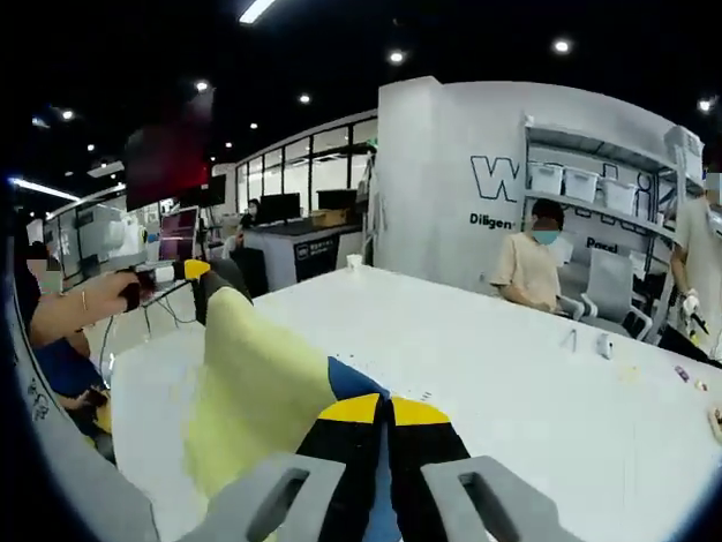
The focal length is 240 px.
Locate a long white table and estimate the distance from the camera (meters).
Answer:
(538, 389), 0.384 meters

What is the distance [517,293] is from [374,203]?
184.3 centimetres

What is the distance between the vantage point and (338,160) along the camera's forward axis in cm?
397.2

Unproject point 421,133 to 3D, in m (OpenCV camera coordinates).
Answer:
(0.623, -1.498, 2.270)

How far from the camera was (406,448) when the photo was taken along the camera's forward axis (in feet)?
0.21

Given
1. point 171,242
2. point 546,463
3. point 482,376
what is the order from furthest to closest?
point 171,242 > point 482,376 > point 546,463

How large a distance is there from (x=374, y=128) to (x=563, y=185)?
115.60 inches

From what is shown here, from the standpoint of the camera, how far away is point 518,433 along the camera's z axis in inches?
11.51

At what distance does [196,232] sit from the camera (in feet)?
2.41

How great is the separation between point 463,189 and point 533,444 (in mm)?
2541

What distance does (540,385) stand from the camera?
0.39 metres

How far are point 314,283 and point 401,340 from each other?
53.2 cm

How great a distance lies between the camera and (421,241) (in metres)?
2.58

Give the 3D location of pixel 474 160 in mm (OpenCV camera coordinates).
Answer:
(1180, -1194, 2200)

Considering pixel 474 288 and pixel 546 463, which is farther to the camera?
pixel 474 288

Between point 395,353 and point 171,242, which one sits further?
point 171,242

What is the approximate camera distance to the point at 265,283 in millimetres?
2759

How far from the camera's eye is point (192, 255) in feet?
2.40
